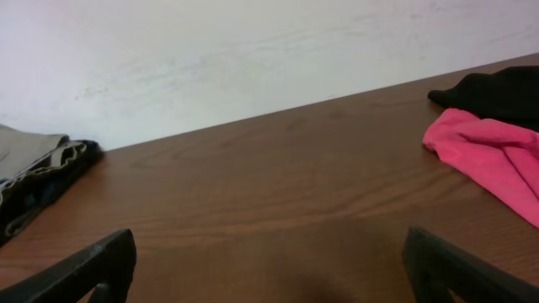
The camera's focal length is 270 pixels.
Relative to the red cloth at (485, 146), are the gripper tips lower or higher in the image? lower
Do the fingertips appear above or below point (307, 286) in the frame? above
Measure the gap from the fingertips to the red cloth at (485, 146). 0.363 metres
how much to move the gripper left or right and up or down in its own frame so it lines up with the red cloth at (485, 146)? right: 0.269 metres; down: 0.064 metres
